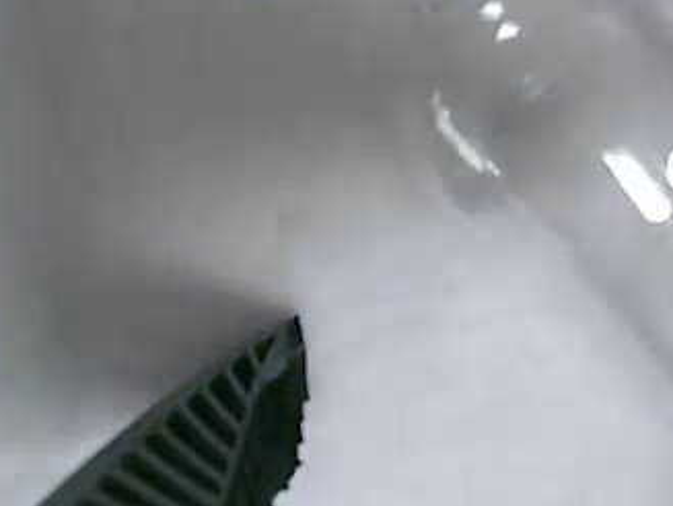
Prompt: For this image, determine the depth of point (441,66). Report lengths in mm. Answer in a sentence.
Response: The depth is 128 millimeters.

Prompt: Is point (307,15) less than 200 millimeters from the camera?
Response: yes

Prompt: What's the z-distance of point (89,235) from the camera? Report lengths in mm. Answer in a sentence.
Response: I'd say 113 millimeters.

Prompt: How far apart, point to point, are point (441,66) and point (89,235)? Report lengths in mm. Tell me briefly.
Response: Just about 52 millimeters.

Prompt: From where this photo was taken, how far away is point (359,21)? Report lengths in mm. Answer in a sentence.
Response: It's 121 millimeters away.

Prompt: So how far away from us is point (15,426) in this picture? Report lengths in mm. Answer in a sentence.
Response: Its depth is about 114 millimeters.

